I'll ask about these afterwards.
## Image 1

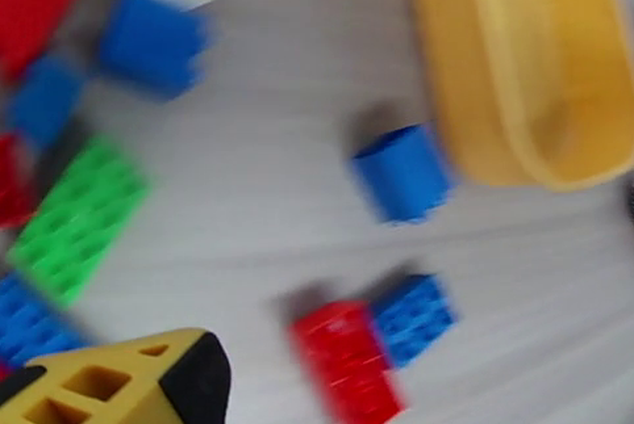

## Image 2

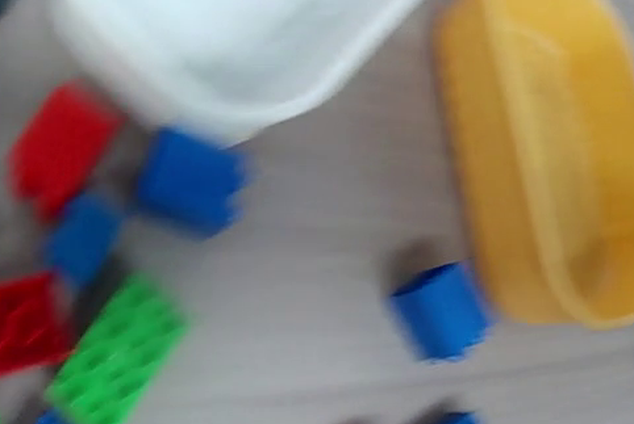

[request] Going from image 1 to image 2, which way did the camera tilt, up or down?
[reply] Up.
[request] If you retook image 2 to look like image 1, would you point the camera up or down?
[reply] Down.
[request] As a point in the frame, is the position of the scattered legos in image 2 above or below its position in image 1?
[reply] Below.
